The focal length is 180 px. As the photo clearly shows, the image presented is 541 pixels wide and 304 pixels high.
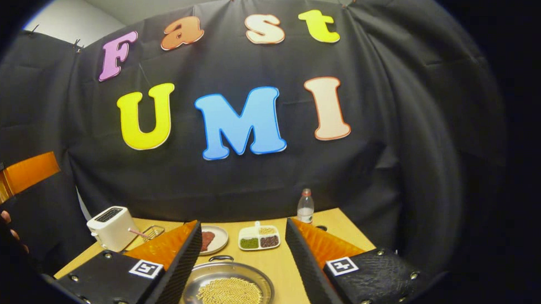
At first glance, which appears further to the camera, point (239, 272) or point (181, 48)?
point (181, 48)

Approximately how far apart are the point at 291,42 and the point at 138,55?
742mm

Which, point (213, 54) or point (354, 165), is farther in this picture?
point (354, 165)

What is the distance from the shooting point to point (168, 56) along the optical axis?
59.5 cm

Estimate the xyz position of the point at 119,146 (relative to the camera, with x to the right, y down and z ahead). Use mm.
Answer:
(-693, -27, 605)

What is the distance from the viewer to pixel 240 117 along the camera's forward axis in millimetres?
679

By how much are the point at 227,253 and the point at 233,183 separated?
332mm

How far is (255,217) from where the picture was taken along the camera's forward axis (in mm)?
761

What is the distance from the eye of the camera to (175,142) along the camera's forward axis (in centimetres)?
66.2

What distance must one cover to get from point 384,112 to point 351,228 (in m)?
0.603

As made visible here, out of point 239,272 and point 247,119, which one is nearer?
point 239,272

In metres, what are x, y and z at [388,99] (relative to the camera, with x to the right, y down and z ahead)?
(0.590, -0.277, 0.696)

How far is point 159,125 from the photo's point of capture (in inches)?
24.93

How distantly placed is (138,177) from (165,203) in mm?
195

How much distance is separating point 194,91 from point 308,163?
1.922ft

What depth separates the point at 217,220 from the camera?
74.3 centimetres

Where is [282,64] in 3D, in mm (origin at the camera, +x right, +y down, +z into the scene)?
(64, -416, 671)

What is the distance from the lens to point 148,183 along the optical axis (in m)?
0.666

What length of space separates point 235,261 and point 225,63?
86.3 centimetres

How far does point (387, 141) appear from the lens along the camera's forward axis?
0.734 m

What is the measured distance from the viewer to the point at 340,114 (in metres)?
0.723
